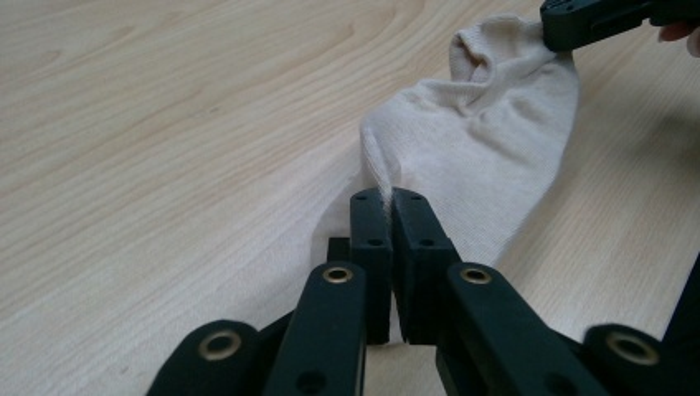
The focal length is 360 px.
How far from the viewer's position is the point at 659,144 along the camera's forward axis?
0.771ft

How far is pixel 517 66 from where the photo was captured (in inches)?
7.12

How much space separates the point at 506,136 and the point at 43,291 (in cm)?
21.3

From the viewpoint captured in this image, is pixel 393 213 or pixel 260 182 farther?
pixel 260 182

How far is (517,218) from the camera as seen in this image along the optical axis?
14.4cm

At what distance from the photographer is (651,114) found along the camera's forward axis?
253 millimetres

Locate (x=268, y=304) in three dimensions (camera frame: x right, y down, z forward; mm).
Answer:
(-35, 45, 153)

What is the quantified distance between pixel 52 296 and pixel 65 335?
0.064 ft

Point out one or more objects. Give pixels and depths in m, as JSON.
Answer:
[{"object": "sock", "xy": [486, 131], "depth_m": 0.168}]

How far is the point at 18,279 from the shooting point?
0.150 m

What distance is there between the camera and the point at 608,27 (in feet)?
0.563

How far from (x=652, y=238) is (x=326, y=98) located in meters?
0.202

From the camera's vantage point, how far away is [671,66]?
29.3cm

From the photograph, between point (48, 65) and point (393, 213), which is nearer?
point (393, 213)

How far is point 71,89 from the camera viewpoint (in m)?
0.218

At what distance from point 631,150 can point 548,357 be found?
241mm

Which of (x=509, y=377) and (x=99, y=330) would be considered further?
(x=99, y=330)

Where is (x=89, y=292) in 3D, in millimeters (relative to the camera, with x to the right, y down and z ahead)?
(-109, 40, 149)
